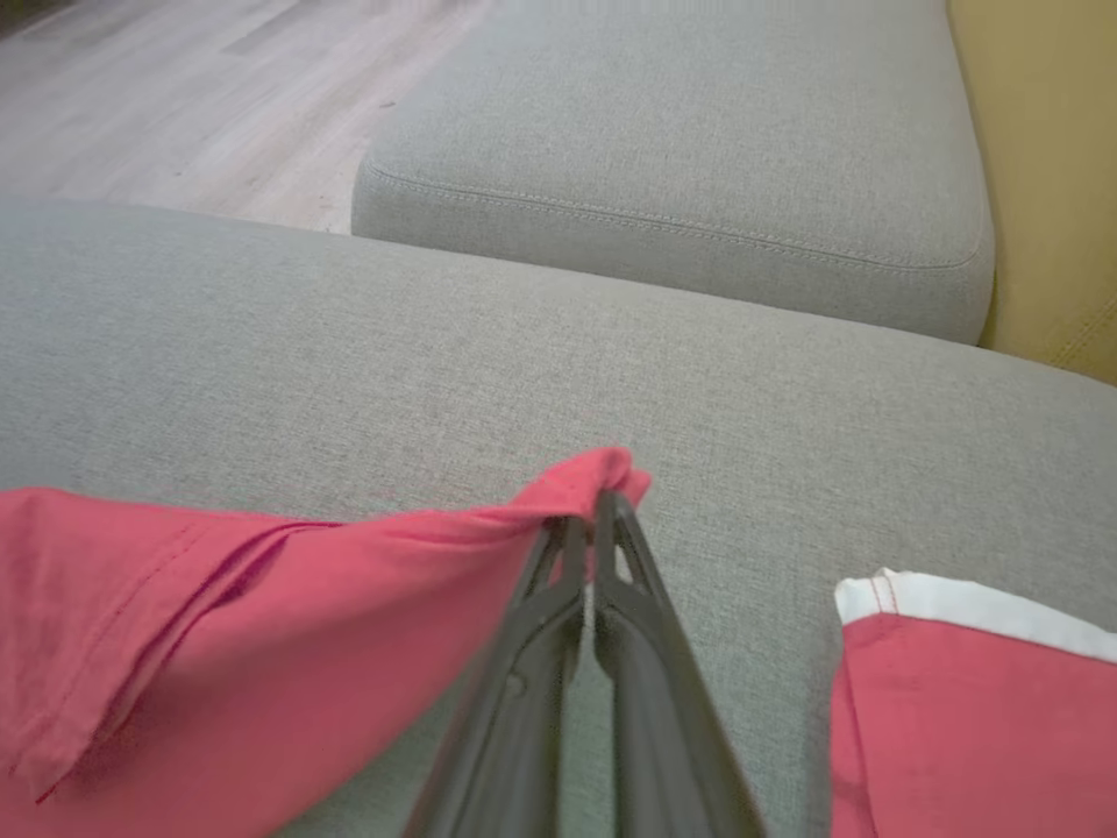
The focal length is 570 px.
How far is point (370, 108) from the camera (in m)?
1.222
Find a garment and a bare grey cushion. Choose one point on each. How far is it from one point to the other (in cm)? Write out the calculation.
Garment: at (159, 650), depth ≈ 12.6 cm
Bare grey cushion: at (718, 149), depth ≈ 44.7 cm
Offset in the image plane ≈ 35.2 cm
Depth offset = 44.7 - 12.6 = 32.1 cm
Total distance = sqrt(offset in the image plane^2 + depth offset^2) = sqrt(35.2^2 + 32.1^2) = 47.6 cm
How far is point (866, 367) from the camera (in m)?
0.307
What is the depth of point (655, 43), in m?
0.530
